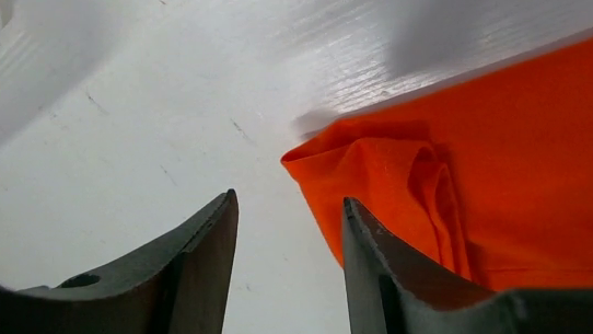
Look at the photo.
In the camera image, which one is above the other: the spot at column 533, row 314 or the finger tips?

the finger tips

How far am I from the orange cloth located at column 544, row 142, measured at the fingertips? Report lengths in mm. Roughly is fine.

104

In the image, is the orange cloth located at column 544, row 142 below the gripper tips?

no

